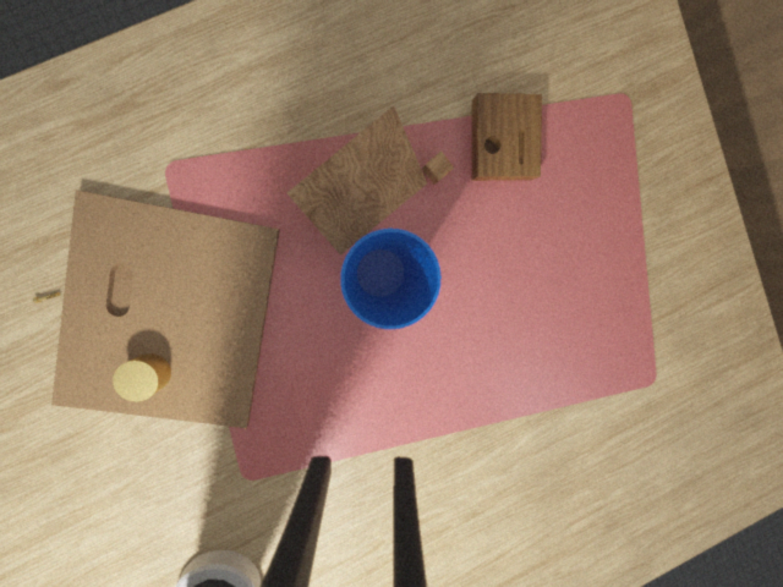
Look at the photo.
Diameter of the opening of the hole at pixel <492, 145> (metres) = 0.018
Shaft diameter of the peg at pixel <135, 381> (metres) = 0.040
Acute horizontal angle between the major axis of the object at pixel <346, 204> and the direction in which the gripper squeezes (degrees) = 40
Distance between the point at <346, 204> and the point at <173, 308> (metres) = 0.205
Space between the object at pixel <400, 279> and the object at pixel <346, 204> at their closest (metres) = 0.014
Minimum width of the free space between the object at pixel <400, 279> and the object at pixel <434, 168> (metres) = 0.080
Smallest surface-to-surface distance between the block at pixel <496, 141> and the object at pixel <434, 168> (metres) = 0.025
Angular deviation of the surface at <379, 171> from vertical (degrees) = 48
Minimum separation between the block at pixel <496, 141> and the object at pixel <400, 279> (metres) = 0.111
